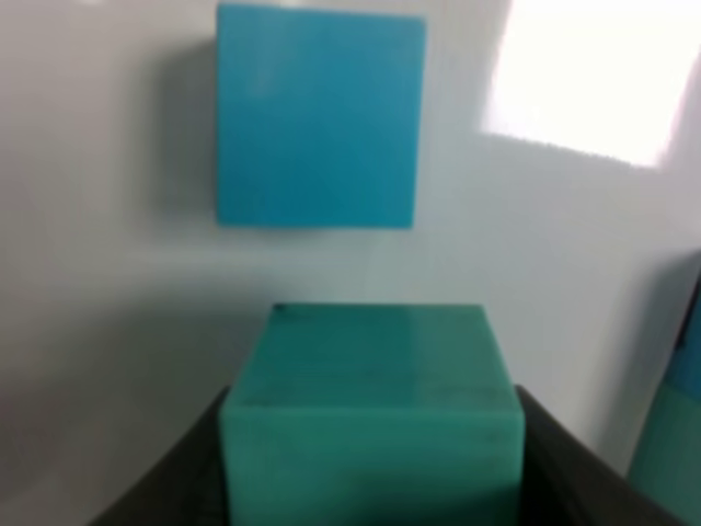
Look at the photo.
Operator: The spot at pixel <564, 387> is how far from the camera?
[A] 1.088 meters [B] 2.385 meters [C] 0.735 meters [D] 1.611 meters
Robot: C
